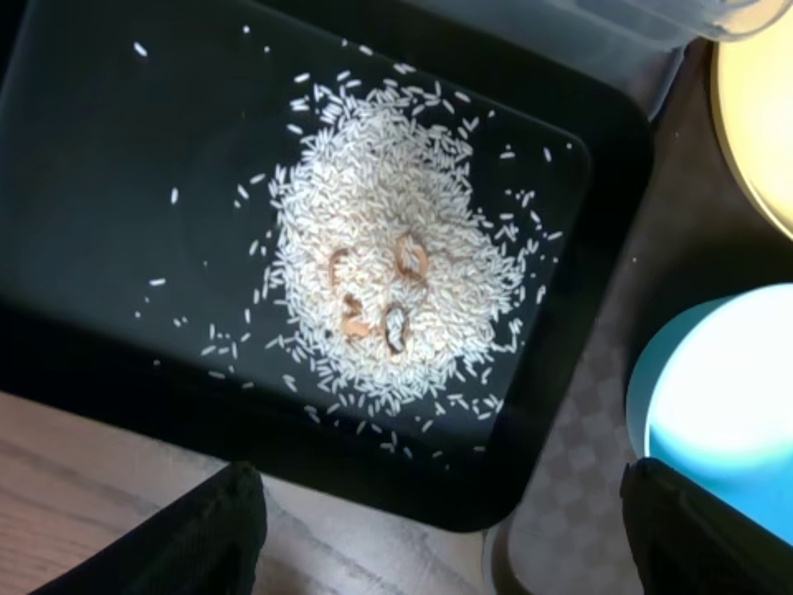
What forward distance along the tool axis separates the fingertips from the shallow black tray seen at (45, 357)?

12.1 cm.

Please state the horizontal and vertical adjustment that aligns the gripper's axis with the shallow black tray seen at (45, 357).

Left by 16.8 cm, then down by 5.1 cm.

